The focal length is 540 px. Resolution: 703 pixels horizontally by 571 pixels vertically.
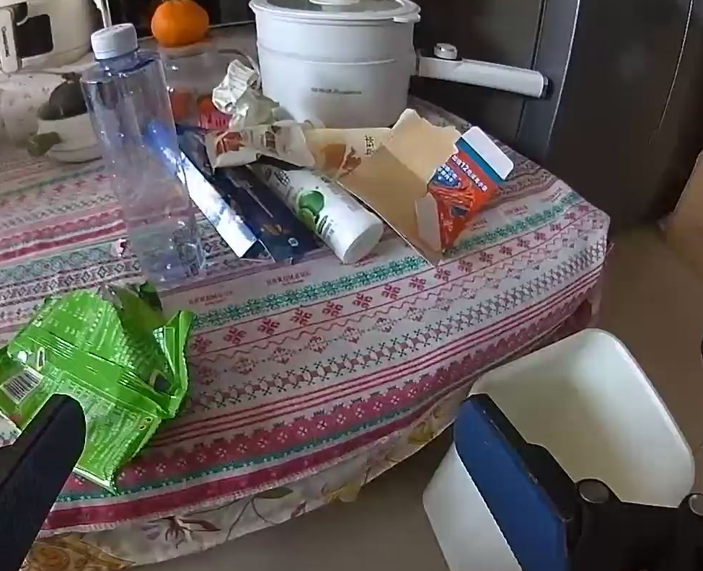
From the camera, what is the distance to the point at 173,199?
1.081 feet

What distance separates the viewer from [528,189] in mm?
544

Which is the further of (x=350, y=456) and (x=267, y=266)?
(x=267, y=266)

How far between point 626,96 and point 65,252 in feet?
3.016

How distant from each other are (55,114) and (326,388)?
1.720 feet

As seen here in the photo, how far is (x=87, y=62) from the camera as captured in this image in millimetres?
602

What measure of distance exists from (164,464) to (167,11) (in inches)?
21.94

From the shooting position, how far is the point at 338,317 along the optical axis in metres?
0.381

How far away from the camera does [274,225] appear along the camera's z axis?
1.288 feet

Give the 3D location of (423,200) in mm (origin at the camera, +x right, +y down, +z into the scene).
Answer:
(70, -80, 421)

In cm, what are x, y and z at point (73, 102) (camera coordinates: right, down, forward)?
(-37.4, -25.6, 49.0)

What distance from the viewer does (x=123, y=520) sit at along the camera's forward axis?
246mm

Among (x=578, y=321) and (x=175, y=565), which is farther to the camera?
(x=578, y=321)

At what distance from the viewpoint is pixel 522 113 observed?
688 mm

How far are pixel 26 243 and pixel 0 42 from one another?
39.9 centimetres

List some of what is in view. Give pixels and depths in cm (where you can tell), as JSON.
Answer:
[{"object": "clear plastic bottle", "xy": [148, 161]}, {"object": "crinkled green foil wrapper", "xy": [98, 370], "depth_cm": 27.6}, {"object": "white lidded pot", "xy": [332, 51], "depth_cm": 49.6}]

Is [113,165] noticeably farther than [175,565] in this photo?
No

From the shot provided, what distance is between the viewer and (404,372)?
1.137 feet
